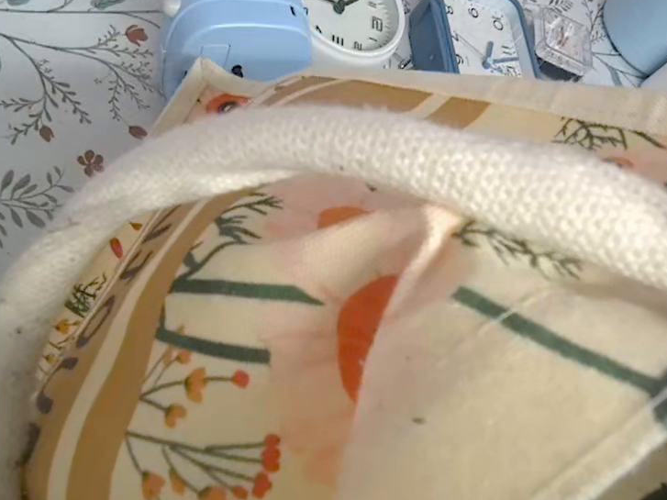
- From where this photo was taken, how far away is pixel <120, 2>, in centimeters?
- 43.5 centimeters
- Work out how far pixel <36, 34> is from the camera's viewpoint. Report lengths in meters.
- 0.398 meters
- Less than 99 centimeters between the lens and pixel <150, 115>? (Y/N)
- Y
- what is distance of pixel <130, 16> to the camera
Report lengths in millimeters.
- 434 millimeters
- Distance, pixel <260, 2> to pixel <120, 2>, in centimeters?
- 10.7 centimeters
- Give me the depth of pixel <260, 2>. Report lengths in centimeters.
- 39.7 centimeters
